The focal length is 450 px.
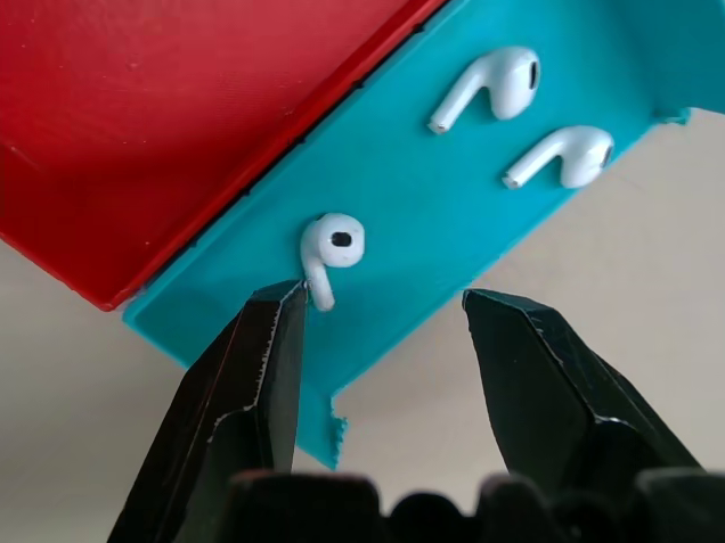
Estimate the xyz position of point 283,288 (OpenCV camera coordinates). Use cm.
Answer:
(-1.9, 0.4, 10.8)

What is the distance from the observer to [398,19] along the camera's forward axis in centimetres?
10.1

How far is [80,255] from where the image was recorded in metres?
0.099

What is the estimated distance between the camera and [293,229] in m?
0.123

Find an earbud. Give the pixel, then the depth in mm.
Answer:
[331,251], 119 mm

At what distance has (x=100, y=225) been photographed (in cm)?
11.1

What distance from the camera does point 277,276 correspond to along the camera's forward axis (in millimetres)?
126

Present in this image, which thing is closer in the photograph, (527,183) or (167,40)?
(167,40)

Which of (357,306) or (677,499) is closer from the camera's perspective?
(677,499)

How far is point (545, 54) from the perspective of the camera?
11.7cm

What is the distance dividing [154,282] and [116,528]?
0.187 ft

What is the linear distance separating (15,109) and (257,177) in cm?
5.8

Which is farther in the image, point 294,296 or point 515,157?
point 515,157

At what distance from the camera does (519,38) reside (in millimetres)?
114

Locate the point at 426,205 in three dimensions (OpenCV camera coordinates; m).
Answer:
(0.018, -0.019, 0.128)

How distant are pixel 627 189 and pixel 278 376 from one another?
124mm

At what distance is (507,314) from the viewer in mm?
85
